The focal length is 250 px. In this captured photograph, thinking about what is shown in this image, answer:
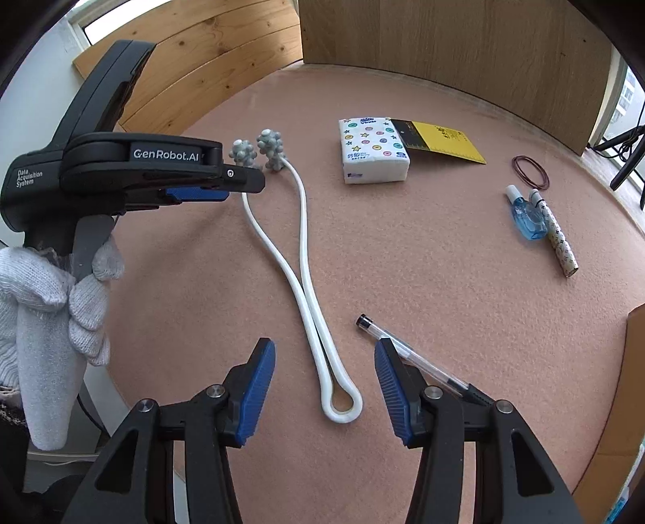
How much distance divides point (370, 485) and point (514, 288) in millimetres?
168

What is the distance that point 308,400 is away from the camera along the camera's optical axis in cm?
14.1

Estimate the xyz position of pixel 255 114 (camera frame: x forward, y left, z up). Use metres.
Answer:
(0.288, 0.097, 0.236)

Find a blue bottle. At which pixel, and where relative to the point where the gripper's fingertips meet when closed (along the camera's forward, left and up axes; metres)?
(526, 215), offset (0.022, -0.169, 0.091)

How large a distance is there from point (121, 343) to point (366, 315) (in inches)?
9.04

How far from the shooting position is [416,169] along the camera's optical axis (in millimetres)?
200

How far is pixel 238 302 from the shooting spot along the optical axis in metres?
0.174

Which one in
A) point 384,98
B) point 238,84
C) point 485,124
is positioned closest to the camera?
point 485,124

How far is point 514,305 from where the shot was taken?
140mm

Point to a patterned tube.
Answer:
[558, 241]

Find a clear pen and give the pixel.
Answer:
(410,355)

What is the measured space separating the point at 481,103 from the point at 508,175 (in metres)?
0.176

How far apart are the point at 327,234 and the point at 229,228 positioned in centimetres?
8.8

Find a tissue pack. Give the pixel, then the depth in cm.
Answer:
(372, 148), 17.9 cm

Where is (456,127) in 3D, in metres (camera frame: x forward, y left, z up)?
(0.221, -0.157, 0.178)

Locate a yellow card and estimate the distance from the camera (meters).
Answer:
(443, 141), 0.193 meters

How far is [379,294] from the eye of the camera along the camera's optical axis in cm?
16.1

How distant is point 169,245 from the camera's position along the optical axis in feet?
0.692

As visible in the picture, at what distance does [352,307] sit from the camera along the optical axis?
0.160 meters

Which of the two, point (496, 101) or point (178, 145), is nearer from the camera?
point (178, 145)

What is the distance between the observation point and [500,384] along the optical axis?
0.122 meters

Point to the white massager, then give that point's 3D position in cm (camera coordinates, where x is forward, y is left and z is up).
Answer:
[342, 417], at (12.9, -1.1, -8.0)

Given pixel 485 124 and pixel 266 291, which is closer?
pixel 266 291
